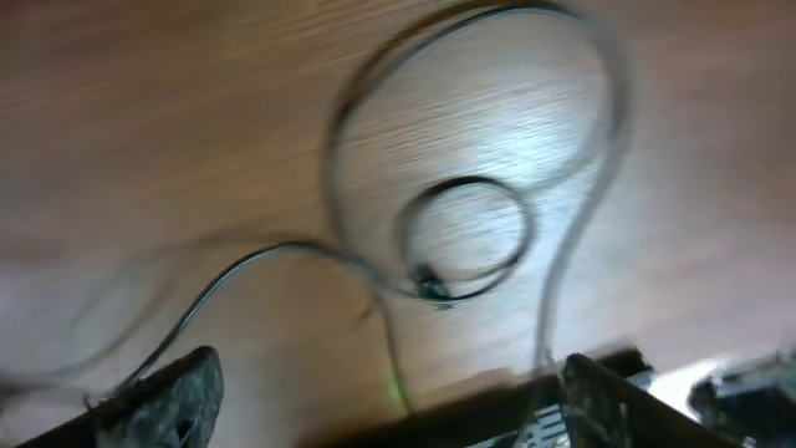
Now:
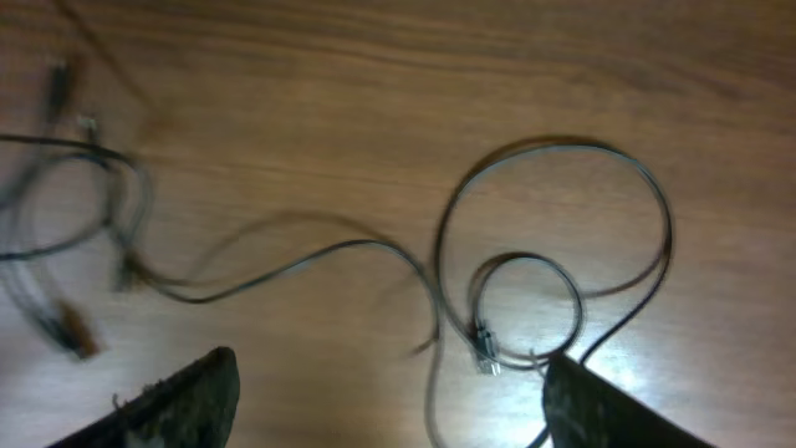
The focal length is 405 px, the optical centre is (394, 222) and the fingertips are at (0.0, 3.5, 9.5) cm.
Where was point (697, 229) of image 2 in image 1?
[658, 67]
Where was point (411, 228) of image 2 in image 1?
[297, 211]
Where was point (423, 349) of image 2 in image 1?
[369, 312]
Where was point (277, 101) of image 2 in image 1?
out of view
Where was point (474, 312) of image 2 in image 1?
[408, 261]
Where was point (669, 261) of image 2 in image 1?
[627, 122]
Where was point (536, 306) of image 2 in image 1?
[477, 228]
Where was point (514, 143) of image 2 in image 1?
[383, 47]
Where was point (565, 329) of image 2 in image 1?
[515, 235]
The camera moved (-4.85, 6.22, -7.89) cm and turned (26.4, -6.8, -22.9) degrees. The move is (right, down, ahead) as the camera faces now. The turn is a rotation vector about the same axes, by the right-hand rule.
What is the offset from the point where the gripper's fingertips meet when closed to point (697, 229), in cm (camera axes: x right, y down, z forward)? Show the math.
In image 1: (658, 67)
Lens distortion: small
Corrected for the turn = (658, 67) rotated by (-26.4, 6.8, 22.9) degrees = (735, 385)
Shift in y = 385 - 229 = 156 px
Pixels from centre = 385 - 222 = 163 px
Depth = (focal length * move down - pixels from centre * move ahead) / shift = (405 * 6.22 - 163 * (-7.89)) / 156 = (2519.1 - (-1286.07)) / 156 = 3805.17 / 156 = 24.4 cm
Right of the camera ≈ 18.5 cm
Down from the camera ≈ 0.4 cm
From the fingertips = (right, down, depth) - fingertips = (18.5, 0.4, 24.4) - (0.0, 3.5, 9.5) = (18.5, -3.1, 14.9) cm
If I closed now, would that point be between the fingertips? no
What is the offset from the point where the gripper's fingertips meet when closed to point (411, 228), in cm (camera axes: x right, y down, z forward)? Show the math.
In image 1: (297, 211)
Lens distortion: small
Corrected for the turn = (297, 211) rotated by (-26.4, 6.8, 22.9) degrees = (314, 371)
Shift in y = 371 - 228 = 143 px
Pixels from centre = 371 - 222 = 149 px
Depth = (focal length * move down - pixels from centre * move ahead) / shift = (405 * 6.22 - 149 * (-7.89)) / 143 = (2519.1 - (-1175.61)) / 143 = 3694.71 / 143 = 25.8 cm
Right of the camera = (x - centre x) * depth / focal length = (411 - 394) * 25.8 / 405 = 1.1 cm
Down from the camera = (y - centre y) * depth / focal length = (228 - 222) * 25.8 / 405 = 0.4 cm
From the fingertips = (right, down, depth) - fingertips = (1.1, 0.4, 25.8) - (0.0, 3.5, 9.5) = (1.1, -3.1, 16.3) cm
If I closed now, would that point be between the fingertips? no
